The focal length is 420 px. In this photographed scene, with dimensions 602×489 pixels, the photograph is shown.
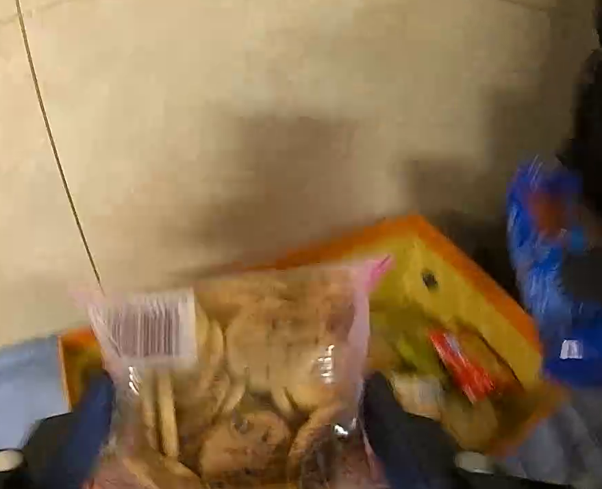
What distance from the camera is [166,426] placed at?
0.317 feet

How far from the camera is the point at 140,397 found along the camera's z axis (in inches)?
3.84

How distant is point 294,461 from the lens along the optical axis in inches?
3.86

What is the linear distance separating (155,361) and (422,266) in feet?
1.111

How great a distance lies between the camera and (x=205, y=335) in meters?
0.105

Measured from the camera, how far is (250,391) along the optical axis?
10.3 centimetres

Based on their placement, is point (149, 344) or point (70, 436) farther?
point (149, 344)

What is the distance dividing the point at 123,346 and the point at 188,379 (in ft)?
0.063

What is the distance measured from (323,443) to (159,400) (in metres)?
0.044

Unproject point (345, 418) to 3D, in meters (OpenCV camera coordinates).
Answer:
(0.012, 0.044, 0.102)

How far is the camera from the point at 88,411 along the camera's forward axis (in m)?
0.082

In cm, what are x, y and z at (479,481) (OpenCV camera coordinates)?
(3.5, 4.3, 6.5)

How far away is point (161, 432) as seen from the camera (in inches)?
3.80

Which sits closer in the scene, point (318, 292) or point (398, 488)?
point (398, 488)

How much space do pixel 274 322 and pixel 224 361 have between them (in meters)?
0.016

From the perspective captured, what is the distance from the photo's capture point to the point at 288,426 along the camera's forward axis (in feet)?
0.331

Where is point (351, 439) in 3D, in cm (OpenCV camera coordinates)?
(1.4, 5.0, 10.0)

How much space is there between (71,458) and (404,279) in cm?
38.1

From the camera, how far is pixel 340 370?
0.105 metres

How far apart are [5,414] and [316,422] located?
0.370 meters
